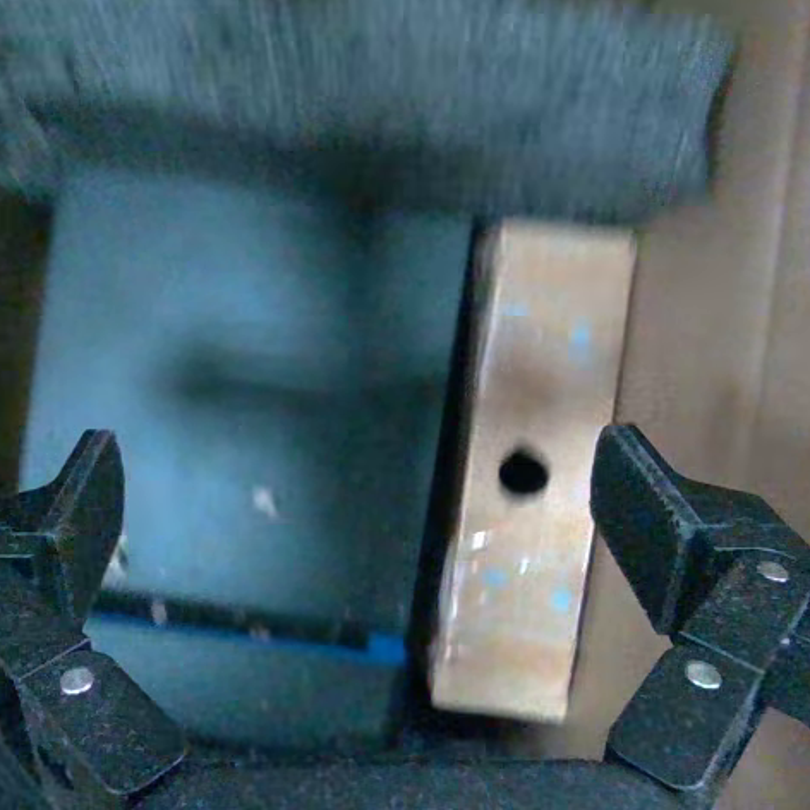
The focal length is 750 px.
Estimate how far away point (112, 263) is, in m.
0.305
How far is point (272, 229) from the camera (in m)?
0.304
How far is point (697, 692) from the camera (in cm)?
7.8
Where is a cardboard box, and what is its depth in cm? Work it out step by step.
Position in the image: (531, 555)
Endpoints: (483, 714), (560, 226)
Apparent span = √((560 − 483)² + (714 − 226)²) = 494 px
Real span ≈ 18.7 cm
Depth = focal length × real span / apparent span = 750 × 18.7 / 494 = 28.4 cm
